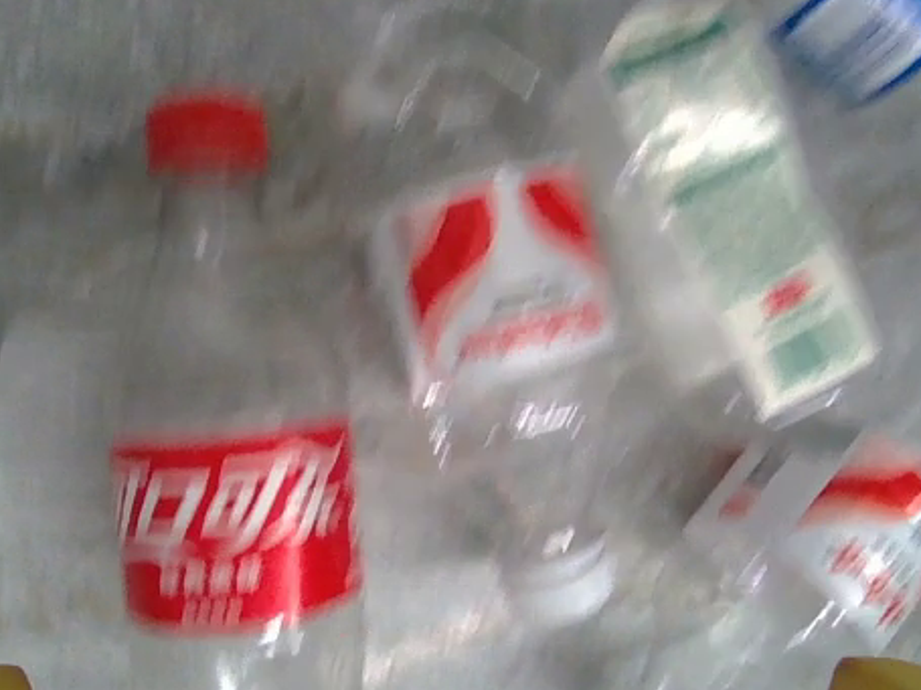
Prompt: The red-and-white label near x=235, y=529 — depth? Tell me briefly.
Response: Maybe 0.181 metres.

Prompt: What does the red-and-white label near x=235, y=529 measure across? Tell me briefly.
Response: About 0.055 metres across.

